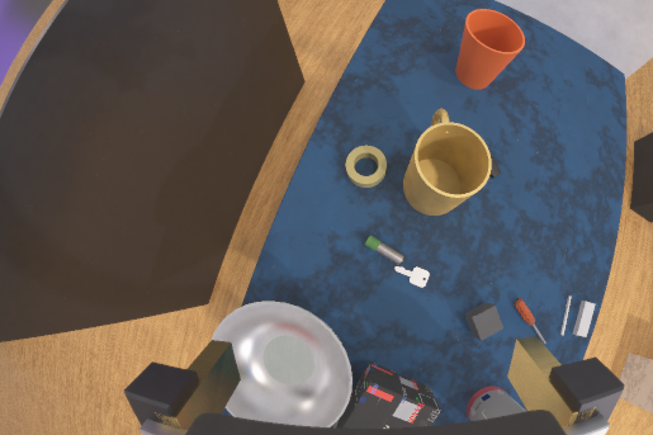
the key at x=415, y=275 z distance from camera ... 14.9 inches.
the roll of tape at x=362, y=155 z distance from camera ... 15.3 inches.
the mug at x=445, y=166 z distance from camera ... 15.5 inches.
